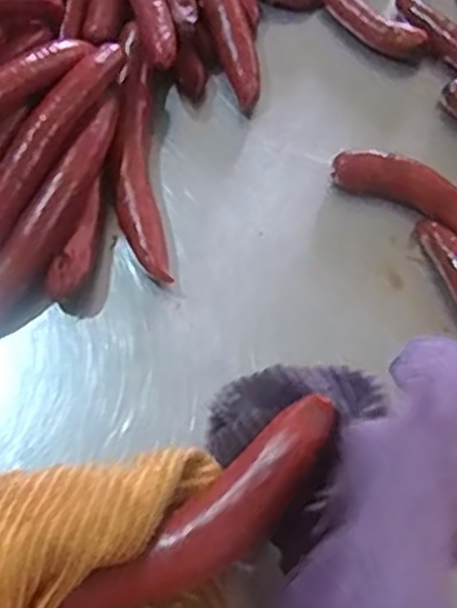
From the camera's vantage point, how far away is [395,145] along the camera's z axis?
81.8 centimetres

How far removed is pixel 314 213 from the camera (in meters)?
0.785

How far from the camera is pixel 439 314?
0.728 meters

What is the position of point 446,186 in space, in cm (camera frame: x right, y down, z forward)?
(20.8, -11.3, 74.5)

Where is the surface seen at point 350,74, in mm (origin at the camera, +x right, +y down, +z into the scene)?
(136, -257, 853)

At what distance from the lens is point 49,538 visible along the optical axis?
1.270 ft

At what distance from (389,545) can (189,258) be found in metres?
0.419

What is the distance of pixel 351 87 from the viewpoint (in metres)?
0.846

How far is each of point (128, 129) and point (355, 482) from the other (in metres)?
0.478

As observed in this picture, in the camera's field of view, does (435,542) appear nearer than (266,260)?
Yes

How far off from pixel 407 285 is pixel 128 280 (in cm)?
26.5

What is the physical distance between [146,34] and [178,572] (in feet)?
1.745

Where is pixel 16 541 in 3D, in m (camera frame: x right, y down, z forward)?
(-0.104, 0.116, 0.387)

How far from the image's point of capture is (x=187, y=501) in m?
0.437

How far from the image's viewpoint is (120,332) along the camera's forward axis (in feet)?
2.392

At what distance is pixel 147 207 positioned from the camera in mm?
737

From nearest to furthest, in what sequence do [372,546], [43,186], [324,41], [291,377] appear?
[372,546]
[291,377]
[43,186]
[324,41]

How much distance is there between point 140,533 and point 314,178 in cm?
48.0

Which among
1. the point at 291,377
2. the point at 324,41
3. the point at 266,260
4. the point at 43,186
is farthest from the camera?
the point at 324,41

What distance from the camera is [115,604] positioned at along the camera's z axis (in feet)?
1.362

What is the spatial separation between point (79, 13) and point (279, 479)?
572 mm

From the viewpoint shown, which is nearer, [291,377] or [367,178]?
[291,377]

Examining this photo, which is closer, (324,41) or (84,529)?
(84,529)
